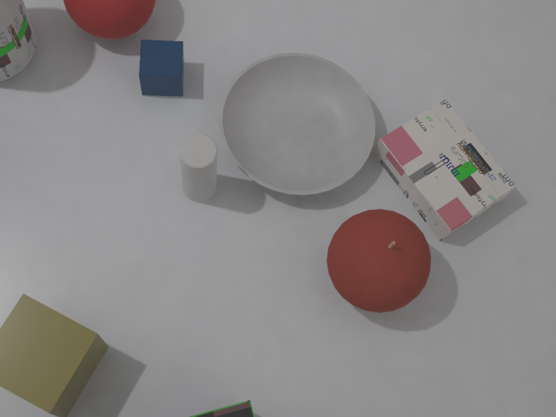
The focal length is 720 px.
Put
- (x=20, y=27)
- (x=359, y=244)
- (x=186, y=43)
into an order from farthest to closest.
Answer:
(x=186, y=43), (x=20, y=27), (x=359, y=244)

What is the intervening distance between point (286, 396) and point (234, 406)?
8.3cm

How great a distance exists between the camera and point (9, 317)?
467 millimetres

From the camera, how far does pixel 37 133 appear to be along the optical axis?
1.880 ft

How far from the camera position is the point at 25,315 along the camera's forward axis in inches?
18.45

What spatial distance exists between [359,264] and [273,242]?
9.0cm

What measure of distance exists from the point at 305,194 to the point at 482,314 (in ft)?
0.547

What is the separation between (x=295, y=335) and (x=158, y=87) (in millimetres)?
226

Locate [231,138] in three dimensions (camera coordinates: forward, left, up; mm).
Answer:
(570, 37, 55)

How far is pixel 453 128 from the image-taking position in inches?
22.77

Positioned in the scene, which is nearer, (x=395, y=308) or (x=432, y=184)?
(x=395, y=308)

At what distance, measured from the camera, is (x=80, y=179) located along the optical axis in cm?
56.3

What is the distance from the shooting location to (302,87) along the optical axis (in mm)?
602

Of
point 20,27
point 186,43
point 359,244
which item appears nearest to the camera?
point 359,244

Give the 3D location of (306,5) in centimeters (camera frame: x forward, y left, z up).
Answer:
(63.9, -2.6, 18.1)

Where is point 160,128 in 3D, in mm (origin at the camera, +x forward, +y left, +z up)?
(585, 96, 65)

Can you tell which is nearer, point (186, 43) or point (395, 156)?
point (395, 156)

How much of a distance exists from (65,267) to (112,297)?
0.138ft

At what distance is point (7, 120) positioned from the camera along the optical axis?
57.4cm

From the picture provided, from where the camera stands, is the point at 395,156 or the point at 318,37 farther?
the point at 318,37

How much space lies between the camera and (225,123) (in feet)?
1.866

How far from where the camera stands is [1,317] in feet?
1.713

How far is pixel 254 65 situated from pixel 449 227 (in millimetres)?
203
